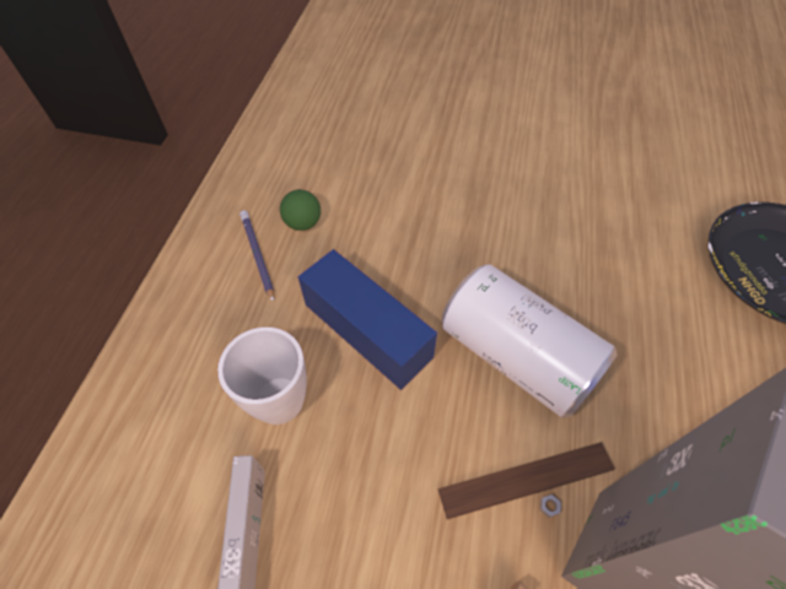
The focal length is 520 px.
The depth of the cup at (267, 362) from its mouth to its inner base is 6 centimeters.
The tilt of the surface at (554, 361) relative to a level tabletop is 33 degrees.
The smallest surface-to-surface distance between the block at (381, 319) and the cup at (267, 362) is 5 centimeters.
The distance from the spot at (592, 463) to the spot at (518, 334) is 11 centimeters.
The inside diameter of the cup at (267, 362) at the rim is 5 centimeters.
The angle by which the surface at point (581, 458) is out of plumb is 90 degrees.
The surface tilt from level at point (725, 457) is 90 degrees.
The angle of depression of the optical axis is 57 degrees.
